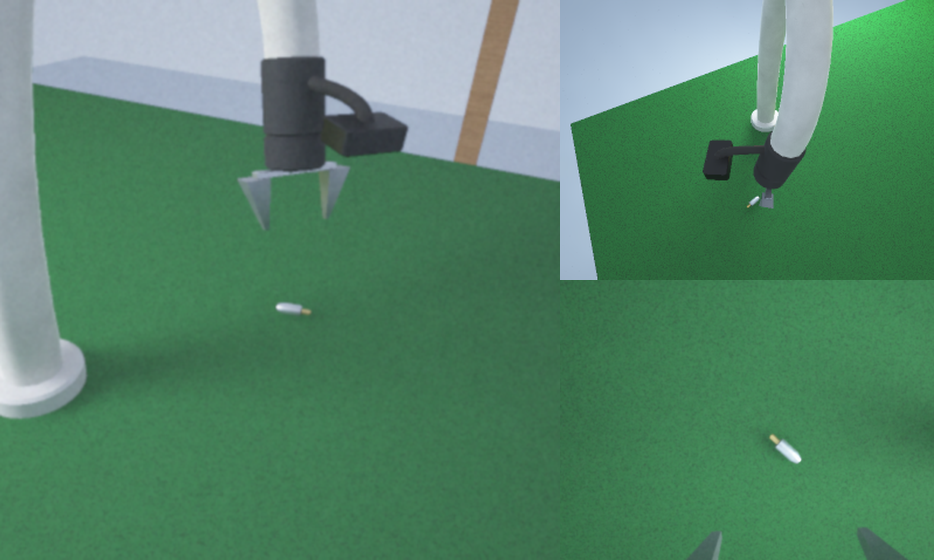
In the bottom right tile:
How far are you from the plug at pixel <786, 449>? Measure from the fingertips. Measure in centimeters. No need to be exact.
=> 10cm from the fingertips.
